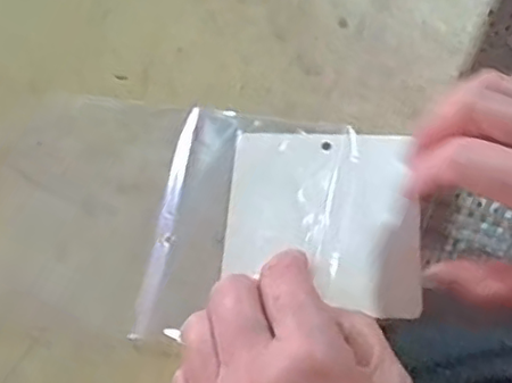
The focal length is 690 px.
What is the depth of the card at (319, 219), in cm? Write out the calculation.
Edges: (225, 225), (421, 225)
Real size ≈ 10.2 cm
Size in the image = 421 - 225 = 196 px
Distance from the camera = focal length * real size / size in the image = 690 * 10.2 / 196 = 35.9 cm
